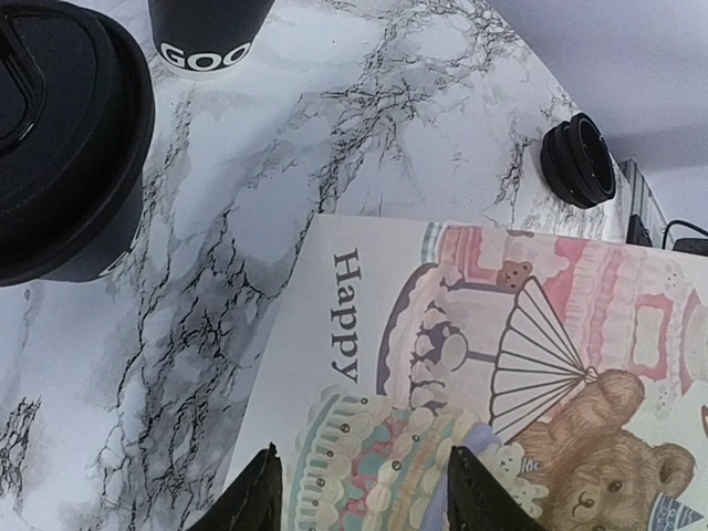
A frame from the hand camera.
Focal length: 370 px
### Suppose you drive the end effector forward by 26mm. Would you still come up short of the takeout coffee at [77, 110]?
No

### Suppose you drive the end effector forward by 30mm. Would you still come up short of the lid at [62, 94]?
No

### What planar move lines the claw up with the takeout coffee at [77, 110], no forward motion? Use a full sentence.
The end effector points straight at the takeout coffee at [77, 110] after shifting 69mm to the left and 95mm up.

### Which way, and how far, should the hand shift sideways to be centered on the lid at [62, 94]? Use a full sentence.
The sideways correction needed to align the end effector with the lid at [62, 94] is 74mm to the left.

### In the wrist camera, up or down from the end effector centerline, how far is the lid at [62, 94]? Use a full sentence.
In the end effector frame, the vertical misalignment between the approach axis and the lid at [62, 94] is 100mm up.

